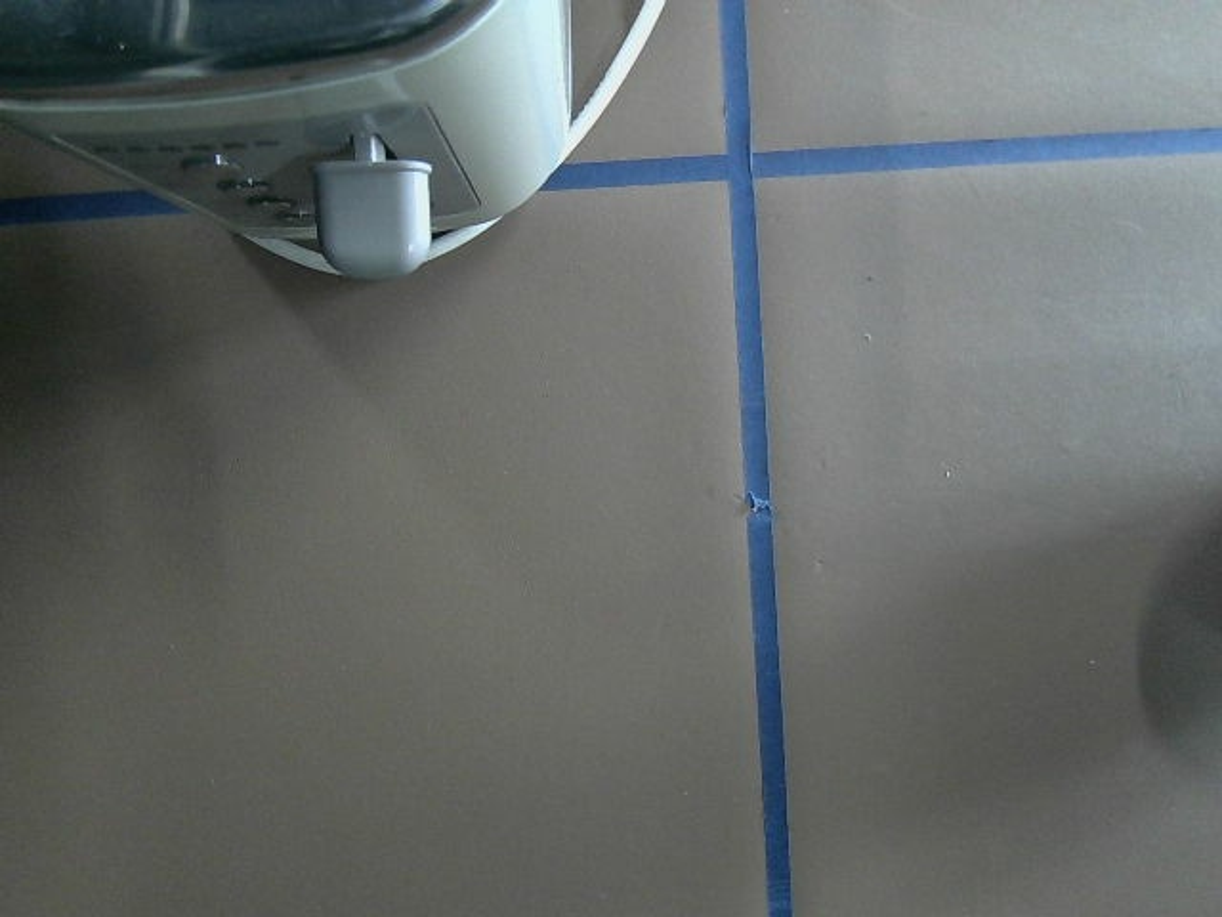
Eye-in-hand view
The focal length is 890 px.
Prompt: Set the gripper width for the white plug: how wide is it?
Response: Approx. 2.7 cm.

